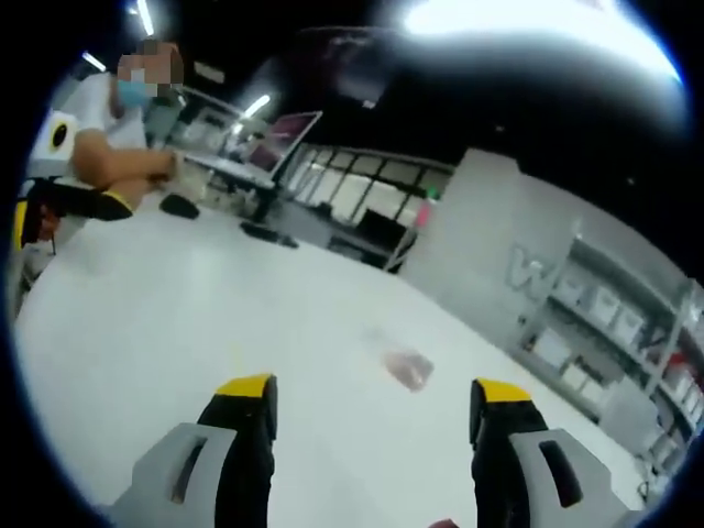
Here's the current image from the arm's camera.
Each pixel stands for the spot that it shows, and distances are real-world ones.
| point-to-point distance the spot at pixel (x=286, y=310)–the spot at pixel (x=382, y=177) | 4.84 m |
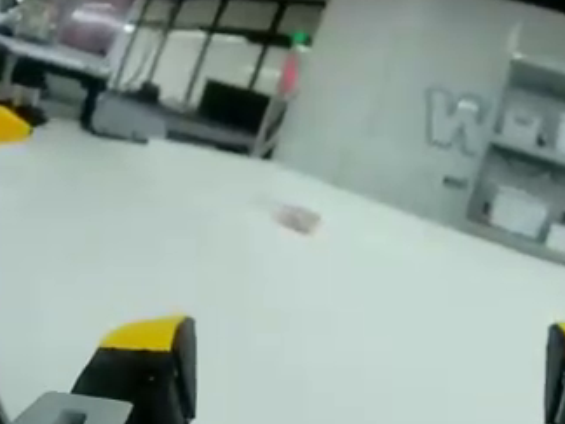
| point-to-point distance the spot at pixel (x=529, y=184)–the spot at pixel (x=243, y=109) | 3.17 m |
